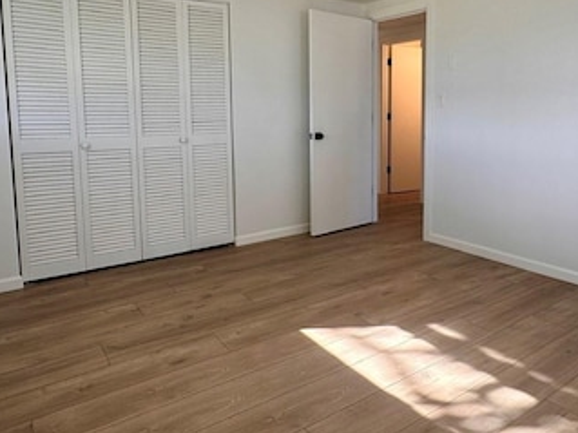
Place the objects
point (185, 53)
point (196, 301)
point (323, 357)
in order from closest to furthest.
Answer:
1. point (323, 357)
2. point (196, 301)
3. point (185, 53)

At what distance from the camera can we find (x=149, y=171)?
3835 millimetres

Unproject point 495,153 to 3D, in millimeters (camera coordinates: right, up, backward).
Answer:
(1685, 521, -3470)

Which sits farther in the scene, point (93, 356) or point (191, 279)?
point (191, 279)

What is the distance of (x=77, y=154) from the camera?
356 centimetres

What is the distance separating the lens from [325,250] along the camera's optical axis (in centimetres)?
407

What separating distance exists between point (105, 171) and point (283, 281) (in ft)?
5.17

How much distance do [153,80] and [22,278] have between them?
5.43ft

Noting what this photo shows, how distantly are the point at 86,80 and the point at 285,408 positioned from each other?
2705 millimetres

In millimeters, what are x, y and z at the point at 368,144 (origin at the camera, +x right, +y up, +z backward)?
(857, 778, -4650)

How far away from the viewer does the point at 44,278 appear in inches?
143

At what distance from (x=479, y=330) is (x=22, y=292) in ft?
9.73

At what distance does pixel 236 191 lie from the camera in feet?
13.9

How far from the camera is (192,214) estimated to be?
409 centimetres

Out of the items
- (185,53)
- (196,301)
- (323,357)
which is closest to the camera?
(323,357)

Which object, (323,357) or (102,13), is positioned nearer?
(323,357)

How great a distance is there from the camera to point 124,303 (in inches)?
125

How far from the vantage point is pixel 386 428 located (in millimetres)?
1863

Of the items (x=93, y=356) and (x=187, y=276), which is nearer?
(x=93, y=356)

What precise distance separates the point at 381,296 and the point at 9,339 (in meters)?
2.09

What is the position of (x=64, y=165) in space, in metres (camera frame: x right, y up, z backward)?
(-1.56, 0.40, -3.53)

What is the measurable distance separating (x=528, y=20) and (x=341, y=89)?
1.85 m

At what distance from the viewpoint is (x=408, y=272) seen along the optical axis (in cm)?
345
